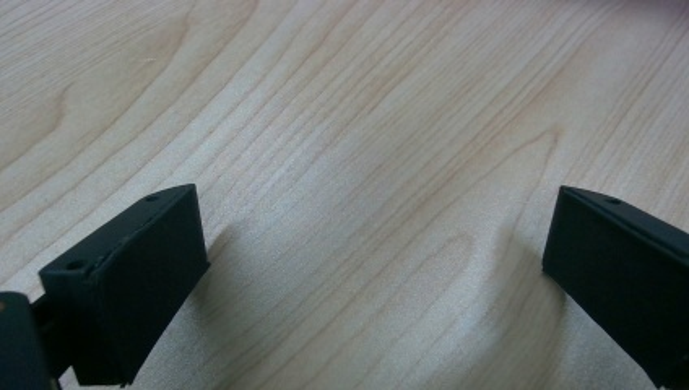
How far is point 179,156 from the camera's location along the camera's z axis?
0.111 m

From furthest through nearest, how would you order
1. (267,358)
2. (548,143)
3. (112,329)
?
(548,143)
(267,358)
(112,329)

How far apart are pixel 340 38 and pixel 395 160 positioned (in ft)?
0.180

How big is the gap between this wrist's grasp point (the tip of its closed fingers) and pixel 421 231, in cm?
1.8

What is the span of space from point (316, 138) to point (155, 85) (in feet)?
0.202

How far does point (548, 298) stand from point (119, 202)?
0.125m

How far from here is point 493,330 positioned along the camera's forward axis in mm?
90

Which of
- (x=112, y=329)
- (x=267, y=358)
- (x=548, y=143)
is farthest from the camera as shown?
(x=548, y=143)

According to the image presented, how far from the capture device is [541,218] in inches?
4.02

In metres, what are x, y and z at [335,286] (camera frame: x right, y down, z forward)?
(-0.002, 0.025, 0.095)

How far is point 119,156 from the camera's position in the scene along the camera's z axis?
111 millimetres

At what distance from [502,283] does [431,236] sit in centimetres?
2.2

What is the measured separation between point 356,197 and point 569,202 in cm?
5.4

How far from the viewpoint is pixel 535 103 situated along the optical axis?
0.119 meters

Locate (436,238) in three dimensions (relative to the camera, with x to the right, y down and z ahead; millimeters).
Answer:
(26, 12, 100)

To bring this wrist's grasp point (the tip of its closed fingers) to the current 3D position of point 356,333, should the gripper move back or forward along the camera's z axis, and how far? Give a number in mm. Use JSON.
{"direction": "back", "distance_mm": 24}

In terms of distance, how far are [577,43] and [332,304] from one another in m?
0.129

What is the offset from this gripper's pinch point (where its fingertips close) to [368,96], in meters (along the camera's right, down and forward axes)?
(-0.002, -0.041, 0.007)

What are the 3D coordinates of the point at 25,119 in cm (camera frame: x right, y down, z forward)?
(-10.7, -2.5, 11.7)

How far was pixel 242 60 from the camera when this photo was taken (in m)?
0.127

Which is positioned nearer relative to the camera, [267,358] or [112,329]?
[112,329]

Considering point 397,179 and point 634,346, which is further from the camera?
point 397,179

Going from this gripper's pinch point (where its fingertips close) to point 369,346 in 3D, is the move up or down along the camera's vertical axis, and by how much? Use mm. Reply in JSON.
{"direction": "down", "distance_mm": 31}

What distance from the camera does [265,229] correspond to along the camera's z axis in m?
0.101

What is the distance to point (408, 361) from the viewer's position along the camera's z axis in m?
0.087

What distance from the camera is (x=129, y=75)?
12.5cm
